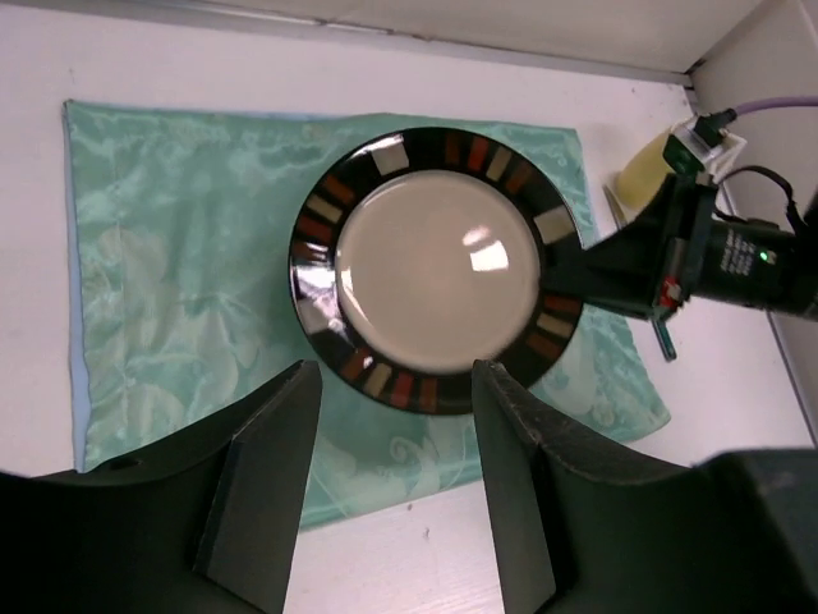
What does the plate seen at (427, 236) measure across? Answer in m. Around 0.194 metres across.
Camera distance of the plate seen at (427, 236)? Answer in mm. Roughly 387 millimetres.
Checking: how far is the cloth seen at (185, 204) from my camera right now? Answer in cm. About 43.4 centimetres from the camera.
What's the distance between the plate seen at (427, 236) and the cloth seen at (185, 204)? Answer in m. 0.217 metres or so.
